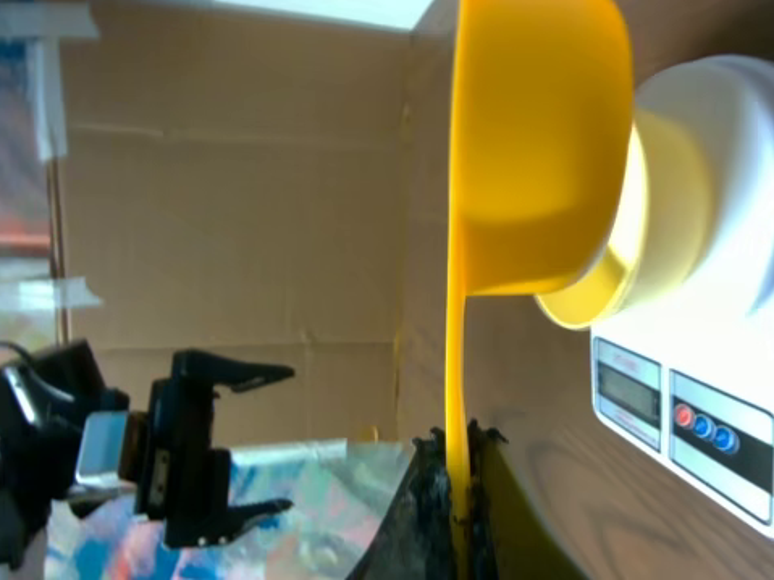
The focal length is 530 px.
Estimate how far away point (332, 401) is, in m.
1.046
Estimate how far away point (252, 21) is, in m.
0.901
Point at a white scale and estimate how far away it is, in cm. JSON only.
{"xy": [708, 356], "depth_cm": 25.9}
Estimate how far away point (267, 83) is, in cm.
91.9
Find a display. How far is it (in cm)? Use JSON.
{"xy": [621, 388], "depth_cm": 33.4}
